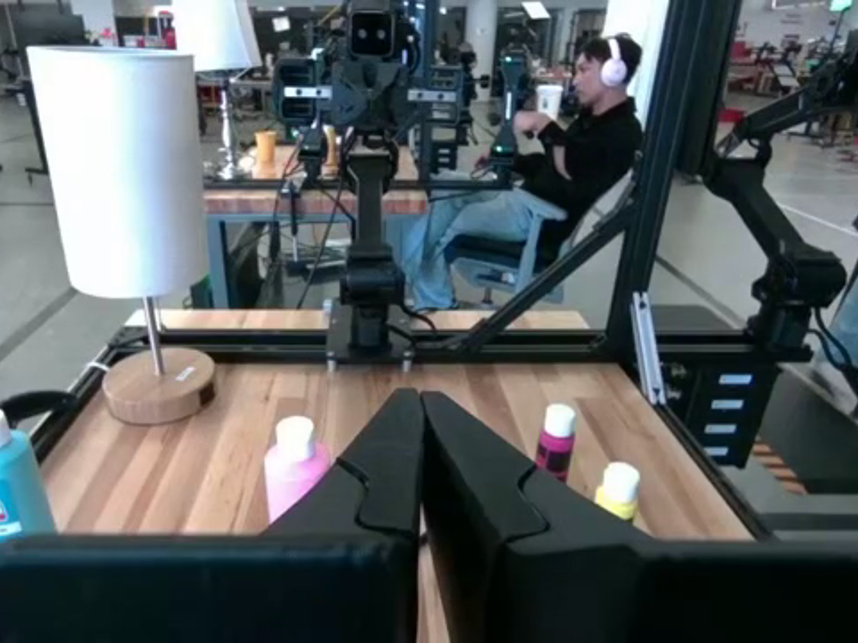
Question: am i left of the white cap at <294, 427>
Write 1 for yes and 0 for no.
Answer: 0

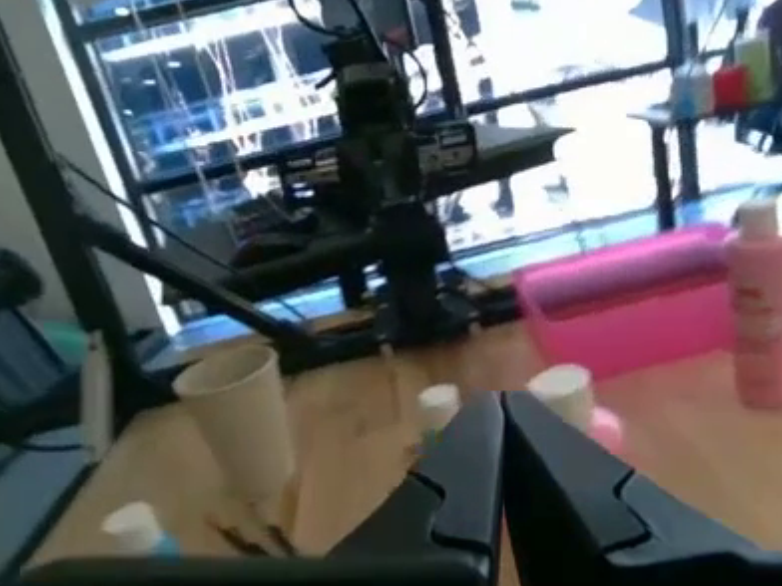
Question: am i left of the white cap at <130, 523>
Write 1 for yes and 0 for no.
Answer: 0

